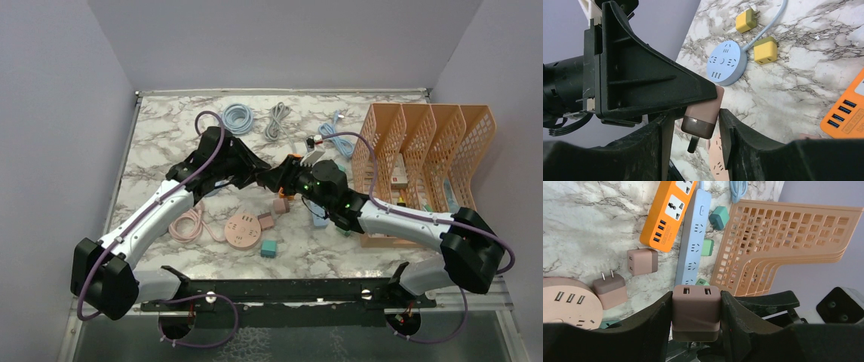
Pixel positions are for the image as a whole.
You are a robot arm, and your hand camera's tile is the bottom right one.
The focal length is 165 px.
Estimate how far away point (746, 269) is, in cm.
52.0
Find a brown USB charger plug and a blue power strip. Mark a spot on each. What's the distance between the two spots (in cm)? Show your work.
Brown USB charger plug: pixel (696, 309), depth ≈ 13.0 cm
Blue power strip: pixel (694, 242), depth ≈ 35.0 cm
Offset across the image ≈ 9.8 cm
Depth offset = 35.0 - 13.0 = 22.0 cm
Straight-line distance = √(offset across the image² + depth offset²) = √(9.8² + 22.0²) = 24.1 cm
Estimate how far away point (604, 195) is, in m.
0.226
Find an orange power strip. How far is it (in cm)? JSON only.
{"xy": [669, 212], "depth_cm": 27.8}
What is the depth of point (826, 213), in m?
0.322
